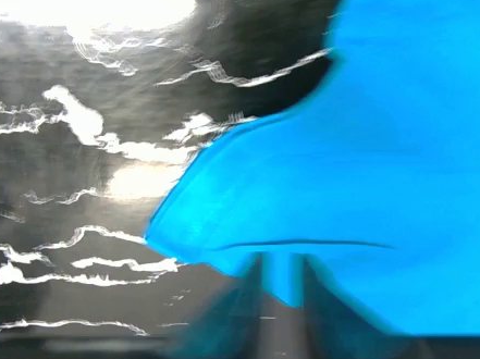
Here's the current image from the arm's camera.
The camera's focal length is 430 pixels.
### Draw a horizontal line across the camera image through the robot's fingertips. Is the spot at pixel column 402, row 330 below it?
Yes.

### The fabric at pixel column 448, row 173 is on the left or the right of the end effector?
The fabric at pixel column 448, row 173? right.

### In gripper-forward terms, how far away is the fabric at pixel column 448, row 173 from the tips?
Around 0.045 m forward.

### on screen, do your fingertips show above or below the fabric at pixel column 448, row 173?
In the photo, the fingertips are below the fabric at pixel column 448, row 173.

